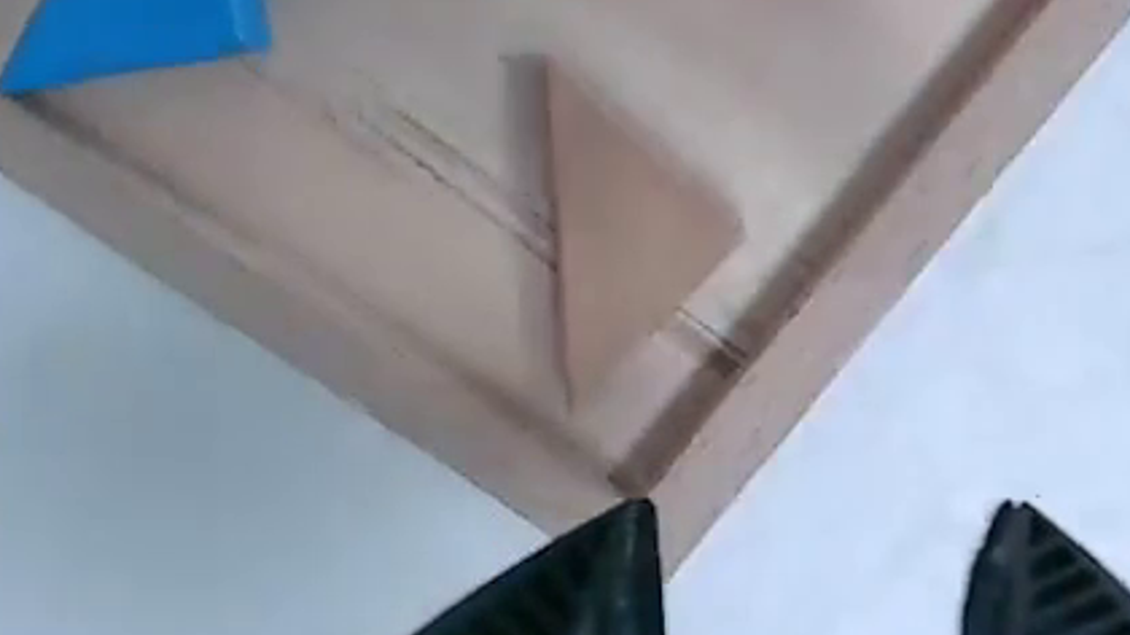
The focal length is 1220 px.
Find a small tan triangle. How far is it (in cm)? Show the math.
Position in the image: (647, 232)
Endpoints: (557, 234), (742, 223)
Apparent span = √((742 - 557)² + (234 - 223)²) = 185 px
True span ≈ 2.7 cm
Distance from the camera = focal length × true span / apparent span = 1220 × 2.7 / 185 = 17.8 cm
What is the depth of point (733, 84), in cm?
16.9
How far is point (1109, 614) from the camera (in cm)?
10.7
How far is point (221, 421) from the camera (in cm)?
18.4
